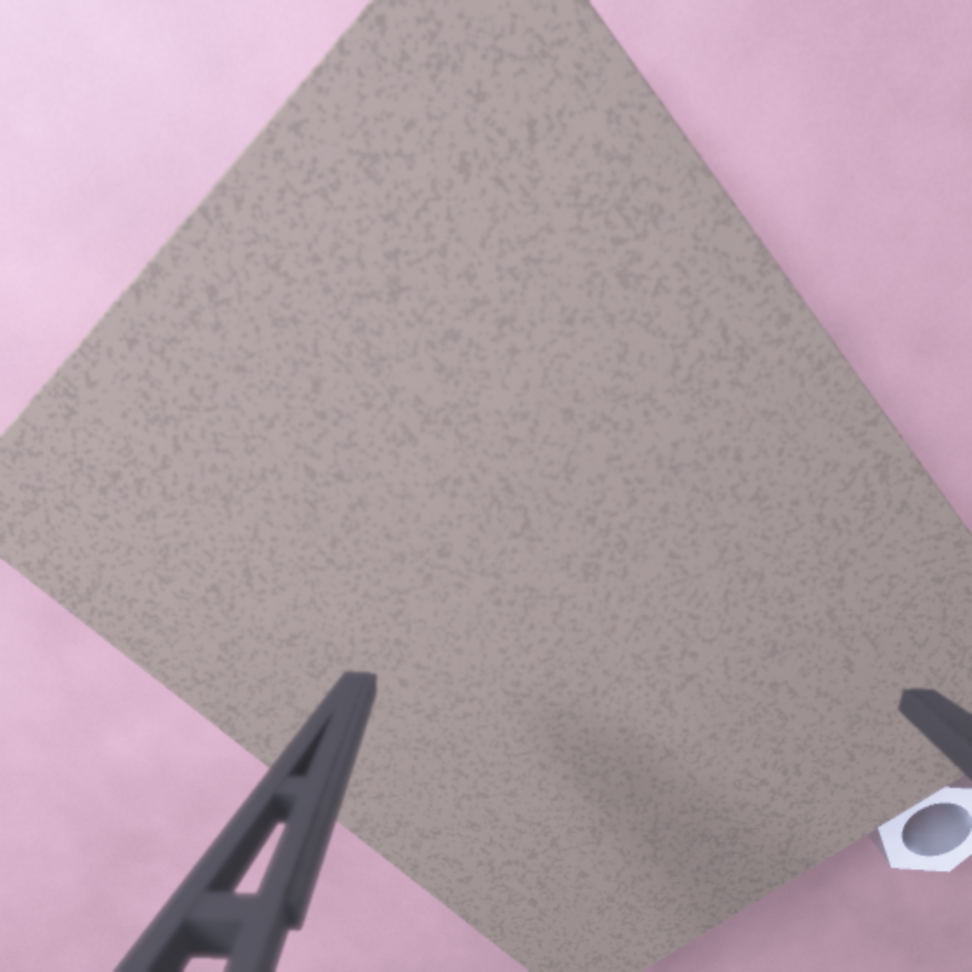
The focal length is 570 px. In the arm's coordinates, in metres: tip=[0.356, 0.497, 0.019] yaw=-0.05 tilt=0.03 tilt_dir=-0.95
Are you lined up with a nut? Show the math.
Nut: at (931, 832)
Spot straight below the gripper: (597, 592)
Error right in the image ≈ 0.119 m
Error up in the image ≈ -0.094 m
Image right, in the arm's axes = (cos(yaw), sin(yaw)) = (cos(-0.05), sin(-0.05)) = (0.999, -0.050)
Image up, in the arm's axes = (-sin(yaw), cos(yaw)) = (0.050, 0.999)
Move = error right * image right + error up * image up = 0.119 * (0.999, -0.050) + (-0.094) * (0.050, 0.999) = (0.114, -0.100) m
Target = tip + move = (0.356, 0.497) + (0.114, -0.100) = (0.470, 0.397) m
Length of the move = sqrt(0.114^2 + (-0.100)^2) = 0.152 m
Lined up (within 0.02 m)? 0.152 >= 0.02, so no
